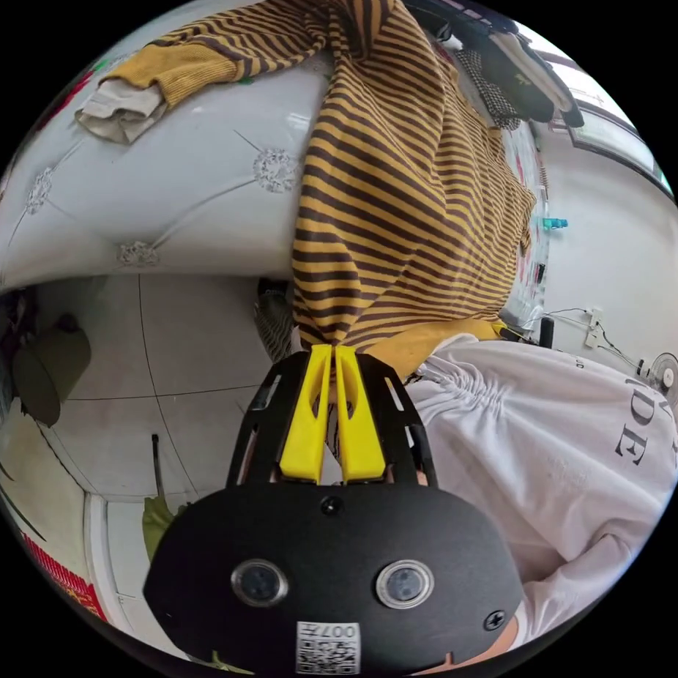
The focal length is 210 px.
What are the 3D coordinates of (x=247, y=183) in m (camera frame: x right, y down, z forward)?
(-0.050, -0.086, 0.089)

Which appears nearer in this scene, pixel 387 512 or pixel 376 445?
pixel 387 512

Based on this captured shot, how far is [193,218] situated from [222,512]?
13.4 centimetres

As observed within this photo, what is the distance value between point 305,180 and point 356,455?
0.143m

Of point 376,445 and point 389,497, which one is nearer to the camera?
point 389,497

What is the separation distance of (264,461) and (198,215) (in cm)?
12.5

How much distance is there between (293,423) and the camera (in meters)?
0.073

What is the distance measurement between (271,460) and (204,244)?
126mm

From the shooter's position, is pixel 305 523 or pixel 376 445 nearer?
pixel 305 523

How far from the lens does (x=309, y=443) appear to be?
0.220ft

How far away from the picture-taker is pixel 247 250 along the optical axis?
0.122m

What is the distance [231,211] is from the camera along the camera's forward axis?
0.093 metres

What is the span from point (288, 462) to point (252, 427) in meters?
0.020

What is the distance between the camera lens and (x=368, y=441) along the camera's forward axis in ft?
0.223

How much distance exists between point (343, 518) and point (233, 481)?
0.124 feet

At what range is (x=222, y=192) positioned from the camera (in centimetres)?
8.4

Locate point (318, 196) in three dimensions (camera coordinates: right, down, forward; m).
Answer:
(-0.013, -0.089, 0.111)

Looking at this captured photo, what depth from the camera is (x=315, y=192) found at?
108 millimetres

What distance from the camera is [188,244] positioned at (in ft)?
0.330

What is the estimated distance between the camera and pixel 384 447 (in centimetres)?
6.6

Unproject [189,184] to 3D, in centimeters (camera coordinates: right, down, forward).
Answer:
(-7.8, -8.2, 7.3)
